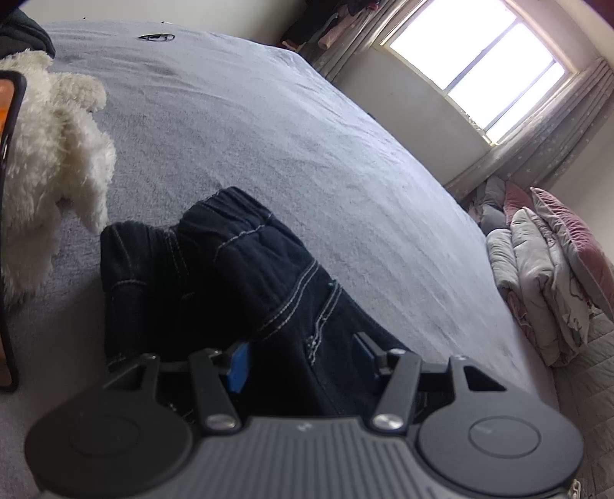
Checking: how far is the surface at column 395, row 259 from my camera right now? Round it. roughly 0.43 m
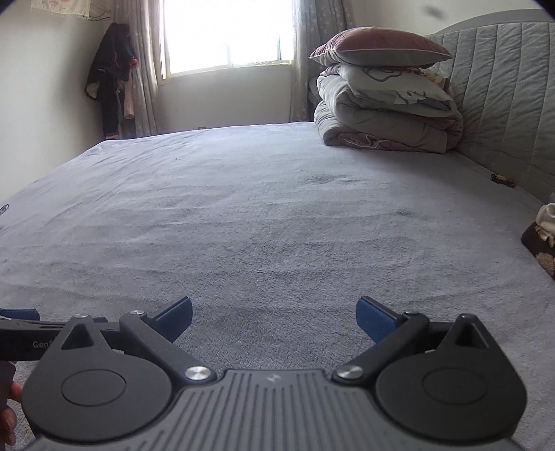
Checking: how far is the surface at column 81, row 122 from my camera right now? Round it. roughly 1.72 m
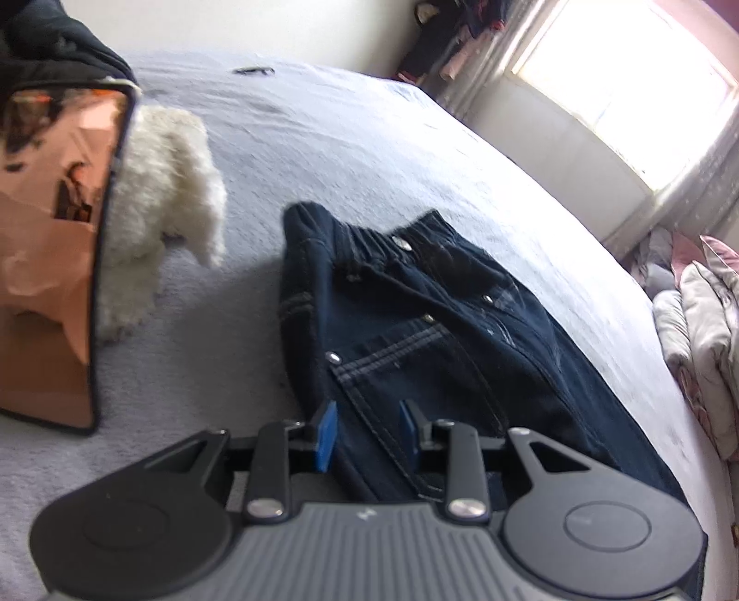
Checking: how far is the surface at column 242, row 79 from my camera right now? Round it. roughly 0.52 m
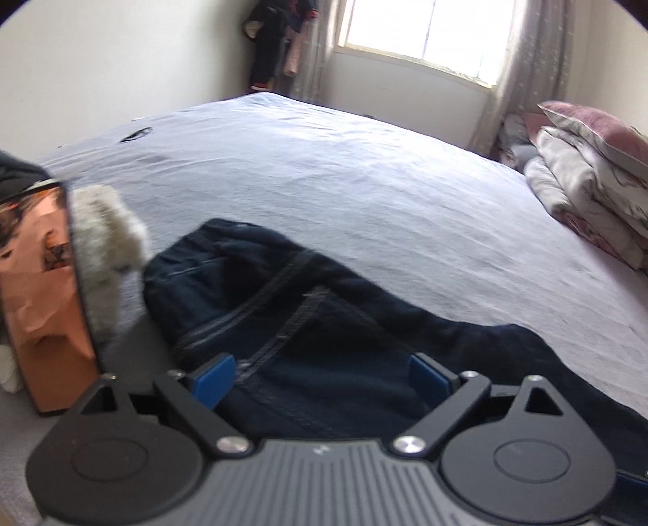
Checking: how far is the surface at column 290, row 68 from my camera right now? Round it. roughly 1.88 m
